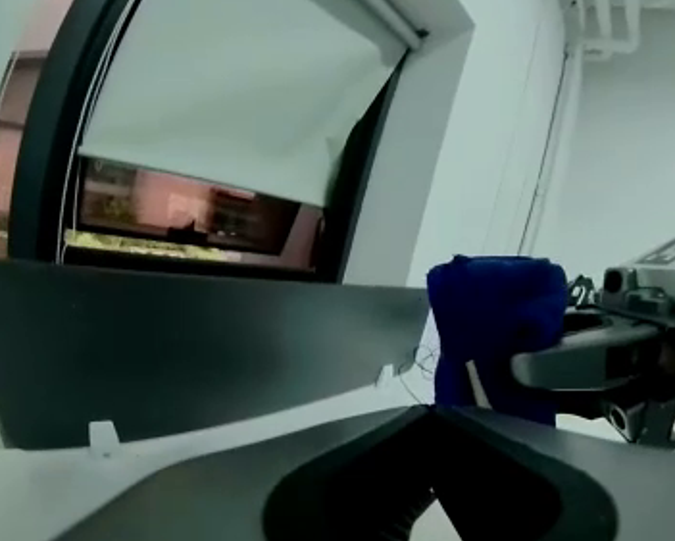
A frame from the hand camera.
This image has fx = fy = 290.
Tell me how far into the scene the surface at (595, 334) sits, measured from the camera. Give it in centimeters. About 12.2 centimeters.
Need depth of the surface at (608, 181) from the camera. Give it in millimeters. About 1210 millimeters.
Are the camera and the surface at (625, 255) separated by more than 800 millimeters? Yes.
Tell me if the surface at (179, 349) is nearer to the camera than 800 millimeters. Yes.
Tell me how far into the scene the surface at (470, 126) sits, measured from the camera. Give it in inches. About 29.2 inches.
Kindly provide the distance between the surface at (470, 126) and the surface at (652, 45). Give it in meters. About 2.000 meters.
